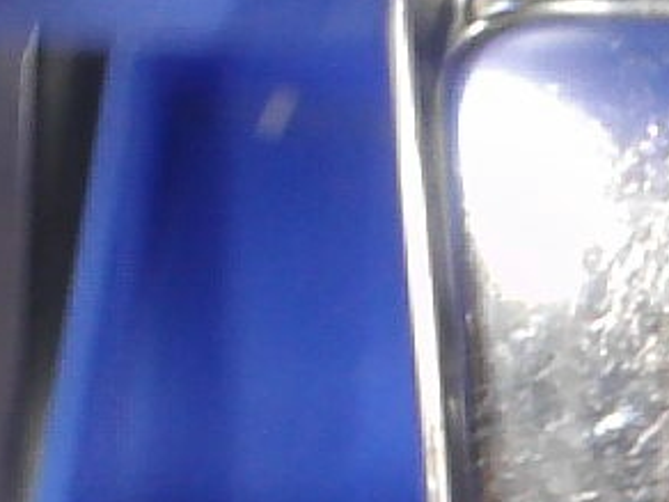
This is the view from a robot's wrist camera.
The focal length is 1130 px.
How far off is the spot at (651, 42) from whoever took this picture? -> 18.0 centimeters
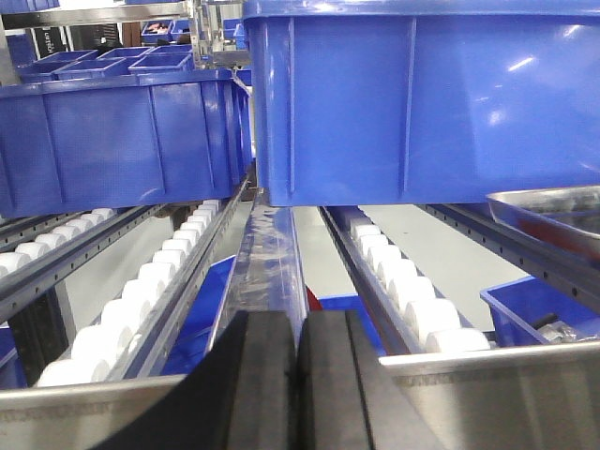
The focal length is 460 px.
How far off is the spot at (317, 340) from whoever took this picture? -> 9.1 centimeters
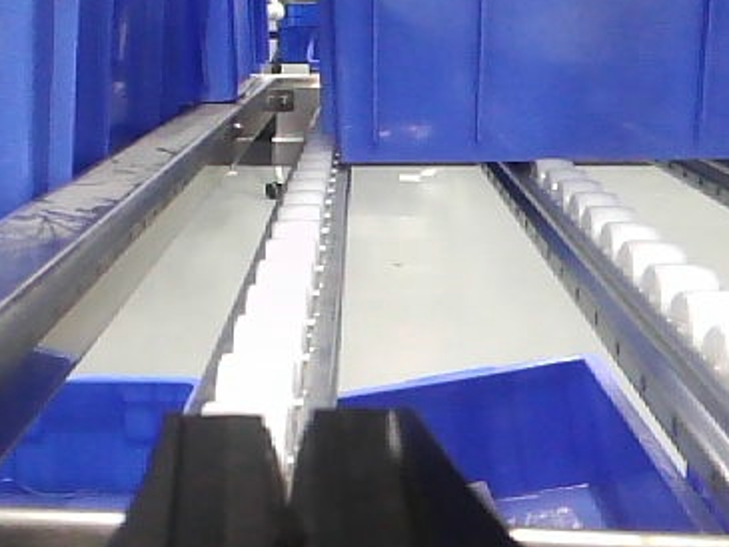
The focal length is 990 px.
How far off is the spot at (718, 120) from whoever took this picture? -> 64.7 centimeters
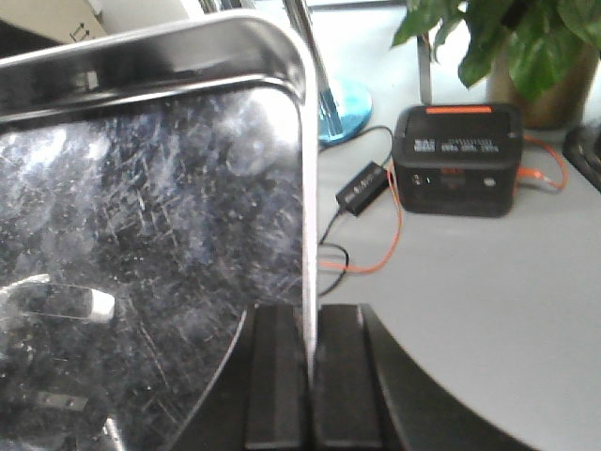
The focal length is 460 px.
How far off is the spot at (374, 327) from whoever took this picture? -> 10.2 centimeters
